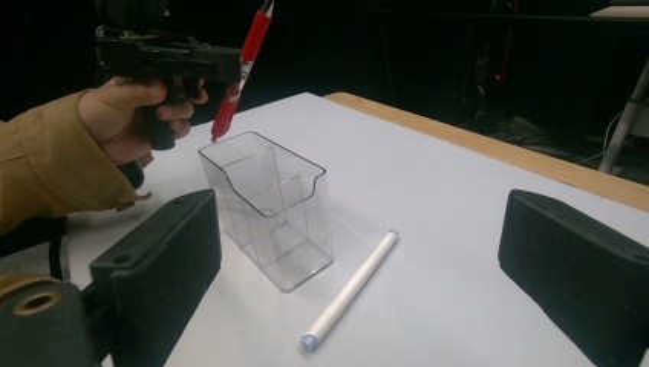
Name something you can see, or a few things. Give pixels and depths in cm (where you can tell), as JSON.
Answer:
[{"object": "white pen", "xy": [352, 288], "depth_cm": 28.3}, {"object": "red pen", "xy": [247, 63], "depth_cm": 27.2}, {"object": "container", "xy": [267, 213]}]

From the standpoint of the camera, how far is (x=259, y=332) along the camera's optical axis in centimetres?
26.4

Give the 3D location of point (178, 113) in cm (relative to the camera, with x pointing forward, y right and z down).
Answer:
(32.7, -14.4, -6.8)

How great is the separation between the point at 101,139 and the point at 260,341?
24.8 centimetres

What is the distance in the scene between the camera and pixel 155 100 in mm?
298

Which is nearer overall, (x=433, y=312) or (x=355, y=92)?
(x=433, y=312)

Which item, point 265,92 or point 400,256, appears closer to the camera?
point 400,256

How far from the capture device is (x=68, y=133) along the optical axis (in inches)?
12.10

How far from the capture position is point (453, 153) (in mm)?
489

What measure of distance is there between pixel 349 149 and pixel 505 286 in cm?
30.8

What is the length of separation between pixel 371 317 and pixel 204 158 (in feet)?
0.670

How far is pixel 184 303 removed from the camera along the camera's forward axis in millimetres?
74

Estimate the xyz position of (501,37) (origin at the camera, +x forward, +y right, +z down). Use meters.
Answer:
(1.928, 1.033, -0.853)

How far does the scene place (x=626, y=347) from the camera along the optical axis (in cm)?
6.1

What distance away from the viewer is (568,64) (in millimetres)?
1613

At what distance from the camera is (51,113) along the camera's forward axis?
31.0cm

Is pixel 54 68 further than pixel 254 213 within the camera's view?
Yes

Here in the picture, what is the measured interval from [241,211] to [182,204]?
0.692 feet
